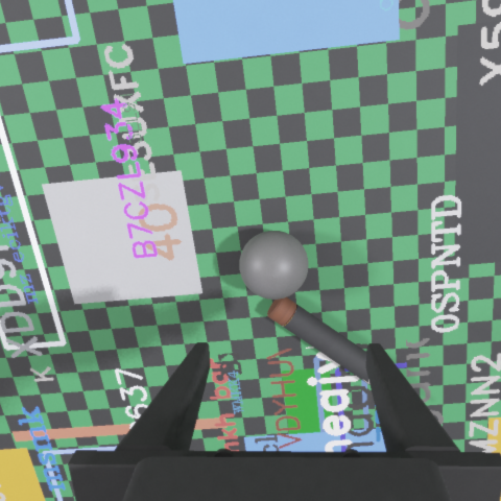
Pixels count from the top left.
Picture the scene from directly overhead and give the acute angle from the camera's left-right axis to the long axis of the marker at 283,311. 35°.
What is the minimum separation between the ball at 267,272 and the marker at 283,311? 0.3 inches.
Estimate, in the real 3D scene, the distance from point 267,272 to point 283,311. 1.7 inches.
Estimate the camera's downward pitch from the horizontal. 70°.
